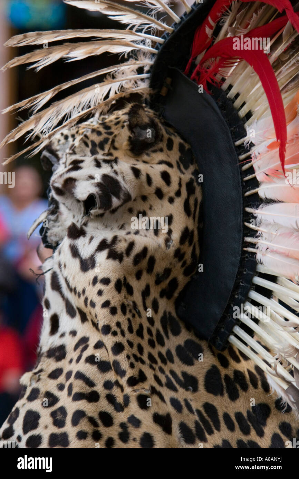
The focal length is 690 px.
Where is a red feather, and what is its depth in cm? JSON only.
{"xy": [263, 77], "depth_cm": 84.3}
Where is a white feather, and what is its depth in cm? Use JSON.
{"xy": [75, 34], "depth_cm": 90.2}
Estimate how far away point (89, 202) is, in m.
0.90
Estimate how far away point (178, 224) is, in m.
0.90
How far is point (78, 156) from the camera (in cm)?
91.6
